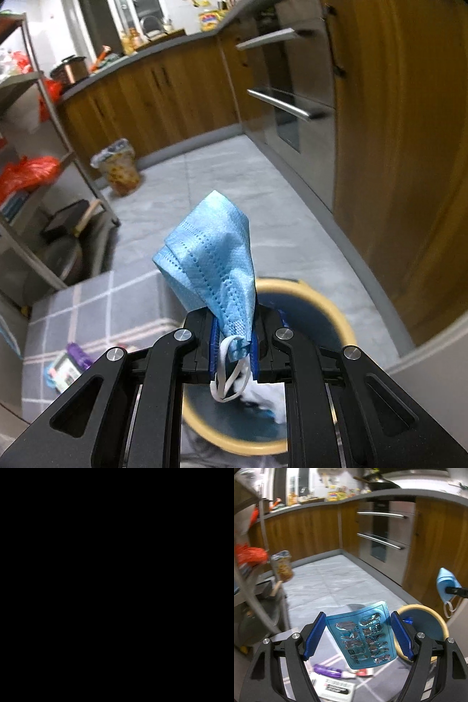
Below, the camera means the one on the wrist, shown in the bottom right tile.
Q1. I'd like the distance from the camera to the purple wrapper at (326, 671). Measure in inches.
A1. about 9.4in

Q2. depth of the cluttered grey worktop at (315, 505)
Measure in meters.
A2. about 1.023m

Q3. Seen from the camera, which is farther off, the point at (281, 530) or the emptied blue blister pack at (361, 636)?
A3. the point at (281, 530)

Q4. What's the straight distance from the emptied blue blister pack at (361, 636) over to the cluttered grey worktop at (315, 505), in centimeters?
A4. about 143.1cm

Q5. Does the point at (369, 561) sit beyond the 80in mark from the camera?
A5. nope

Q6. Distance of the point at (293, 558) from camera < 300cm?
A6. yep

